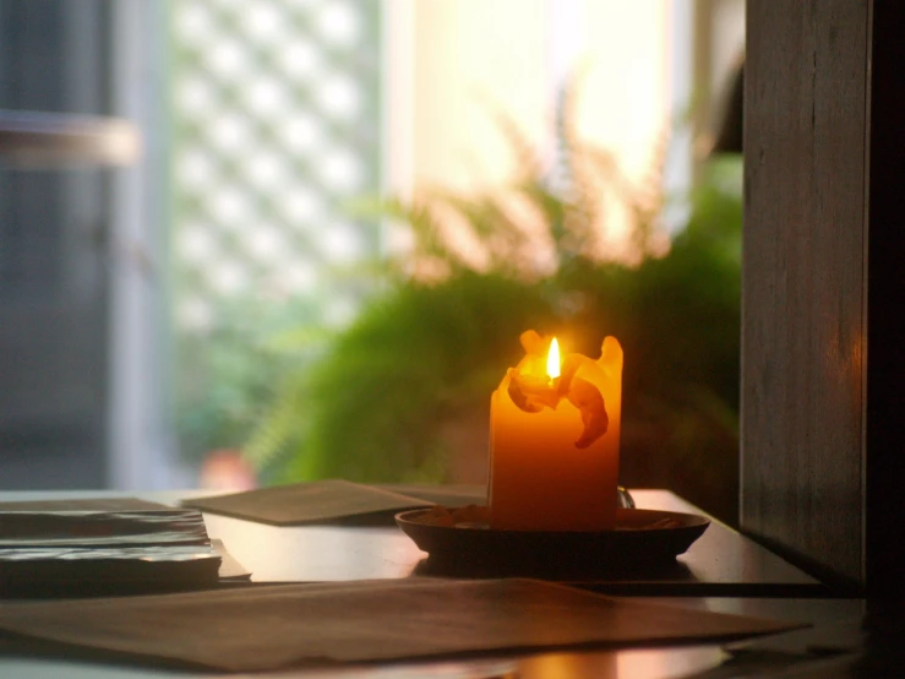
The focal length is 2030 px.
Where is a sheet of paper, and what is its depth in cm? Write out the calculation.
Pixel: (312, 504)
Opposite edges: (183, 504), (454, 499)
Apparent span = √((454 − 183)² + (504 − 499)²) = 271 px
Physical span ≈ 18.8 cm
Depth = focal length × physical span ÷ apparent span = 2030 × 18.8 ÷ 271 = 140.8 cm
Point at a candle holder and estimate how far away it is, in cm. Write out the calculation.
Pixel: (565, 546)
Opposite edges: (403, 531), (699, 536)
Apparent span = √((699 − 403)² + (536 − 531)²) = 296 px
Physical span ≈ 16.5 cm
Depth = focal length × physical span ÷ apparent span = 2030 × 16.5 ÷ 296 = 113.2 cm
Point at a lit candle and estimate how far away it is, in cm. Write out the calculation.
Pixel: (556, 440)
Opposite edges: (544, 528), (556, 342)
Apparent span = √((556 − 544)² + (528 − 342)²) = 186 px
Physical span ≈ 10.5 cm
Depth = focal length × physical span ÷ apparent span = 2030 × 10.5 ÷ 186 = 114.6 cm
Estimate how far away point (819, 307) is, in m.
1.188
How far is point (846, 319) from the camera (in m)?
1.132
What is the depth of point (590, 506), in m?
1.147
